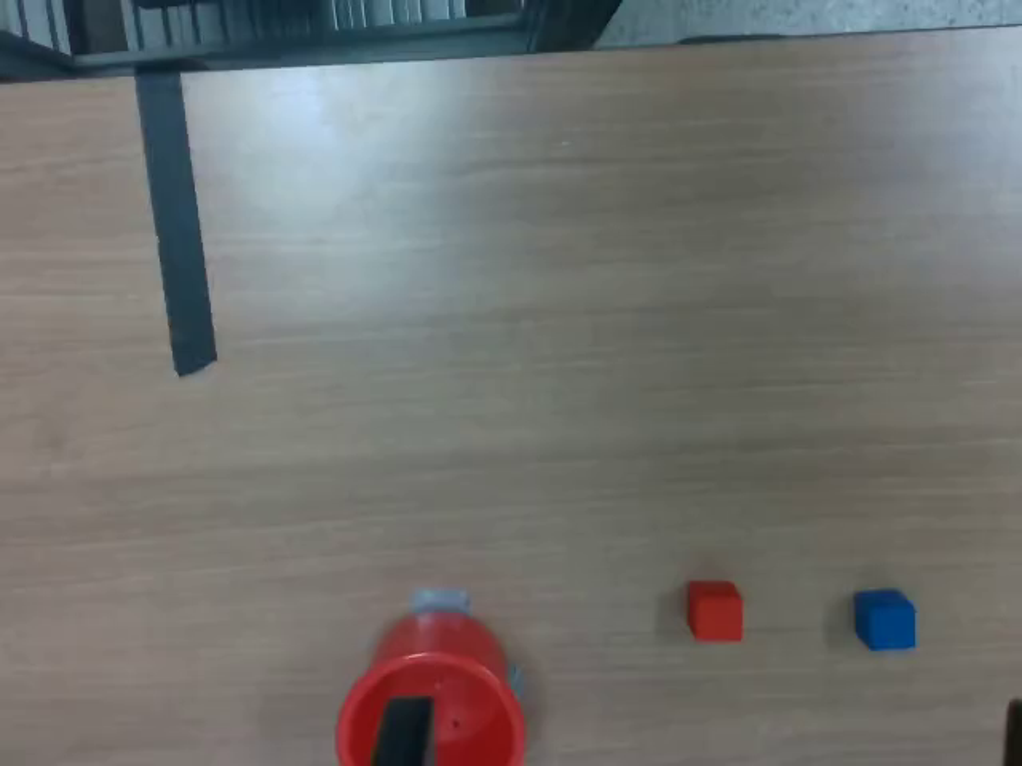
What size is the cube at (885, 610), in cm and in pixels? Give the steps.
True size ~ 3.4 cm
Opposite edges: (885, 589), (885, 650)
Apparent size = 650 - 589 = 61 px
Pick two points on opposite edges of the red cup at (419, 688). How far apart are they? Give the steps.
True size ~ 8.0 cm
Opposite edges: (352, 688), (511, 688)
Apparent size = 511 - 352 = 159 px
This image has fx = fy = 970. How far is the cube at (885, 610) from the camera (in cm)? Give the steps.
Depth = focal length * true size / apparent size = 970 * 3.4 / 61 = 54.1 cm
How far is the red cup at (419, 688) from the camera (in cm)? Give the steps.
Depth = focal length * true size / apparent size = 970 * 8.0 / 159 = 48.8 cm
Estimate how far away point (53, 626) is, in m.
0.56
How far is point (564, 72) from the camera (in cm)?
51.2
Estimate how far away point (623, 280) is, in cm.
53.1
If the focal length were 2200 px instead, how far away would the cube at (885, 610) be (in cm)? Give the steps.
Depth = focal length * true size / apparent size = 2200 * 3.4 / 61 = 122.6 cm
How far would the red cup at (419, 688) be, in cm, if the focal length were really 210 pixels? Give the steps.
Depth = focal length * true size / apparent size = 210 * 8.0 / 159 = 10.6 cm
